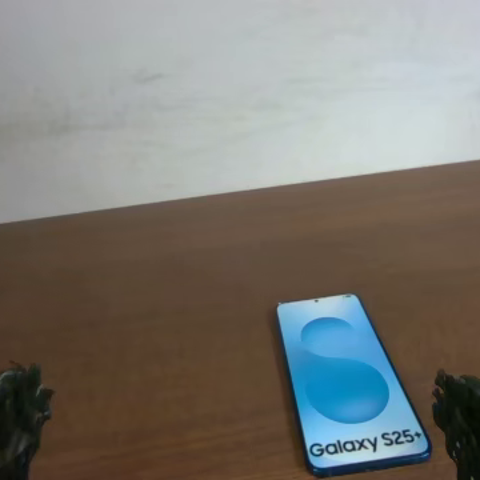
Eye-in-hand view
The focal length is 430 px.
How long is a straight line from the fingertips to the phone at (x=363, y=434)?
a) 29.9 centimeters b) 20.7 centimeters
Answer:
b
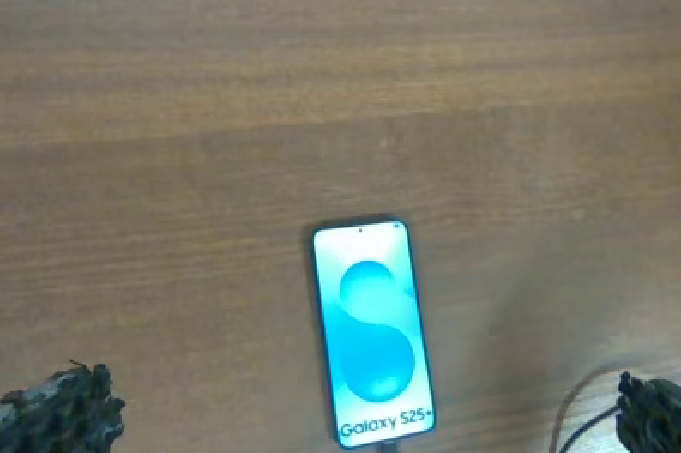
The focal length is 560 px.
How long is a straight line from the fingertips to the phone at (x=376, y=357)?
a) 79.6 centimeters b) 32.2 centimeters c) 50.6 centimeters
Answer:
b
